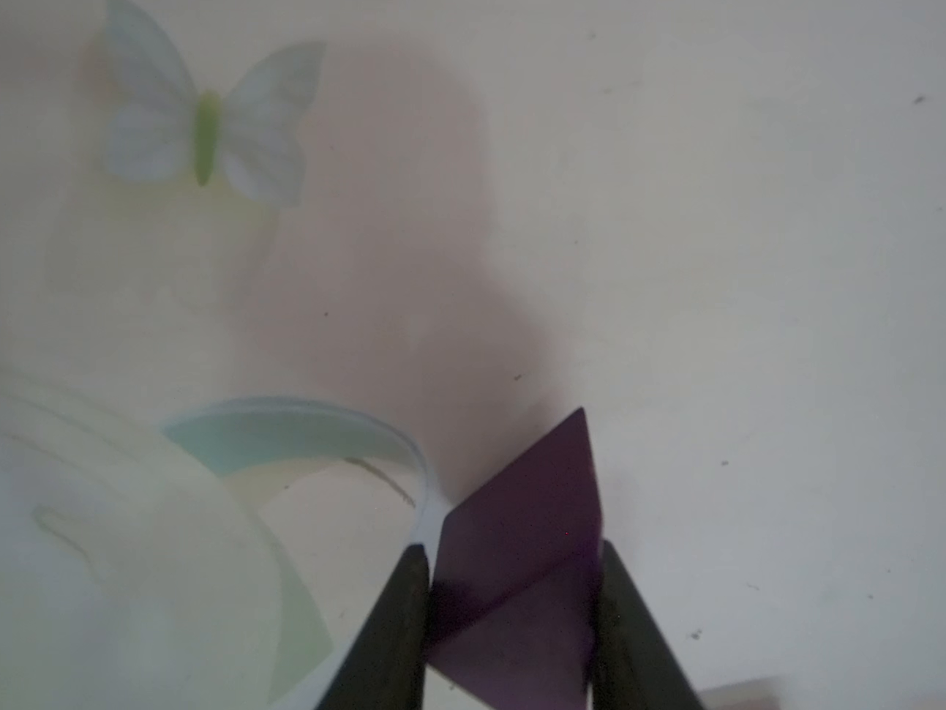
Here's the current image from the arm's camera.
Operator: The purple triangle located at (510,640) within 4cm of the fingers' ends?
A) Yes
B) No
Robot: A
